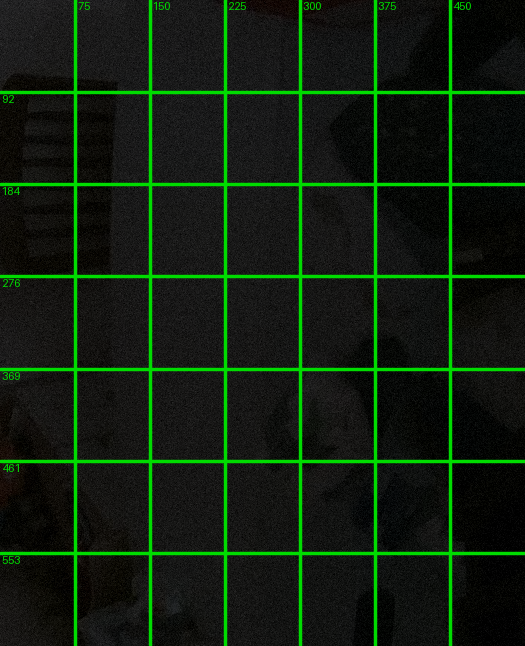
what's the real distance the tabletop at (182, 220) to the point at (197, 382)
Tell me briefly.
Around 16.7 centimeters, point to point.
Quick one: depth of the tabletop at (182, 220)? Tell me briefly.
54.2 centimeters from the camera.
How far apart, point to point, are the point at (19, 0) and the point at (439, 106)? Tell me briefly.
It's about 111.5 centimeters.
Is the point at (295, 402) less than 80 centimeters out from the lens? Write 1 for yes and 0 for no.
1
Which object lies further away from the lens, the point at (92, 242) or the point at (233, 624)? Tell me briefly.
The farther one is the point at (92, 242).
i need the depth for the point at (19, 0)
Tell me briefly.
It's roughly 99.6 centimeters from the lens.
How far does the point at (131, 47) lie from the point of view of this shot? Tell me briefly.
I'd say 57.3 centimeters.
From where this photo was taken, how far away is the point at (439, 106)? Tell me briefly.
30.0 centimeters, roughly.
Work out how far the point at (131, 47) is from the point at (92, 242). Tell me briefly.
About 76.3 centimeters apart.
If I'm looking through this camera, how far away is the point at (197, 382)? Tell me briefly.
Around 57.4 centimeters.
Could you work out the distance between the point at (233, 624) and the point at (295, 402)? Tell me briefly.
Close to 42.1 centimeters.
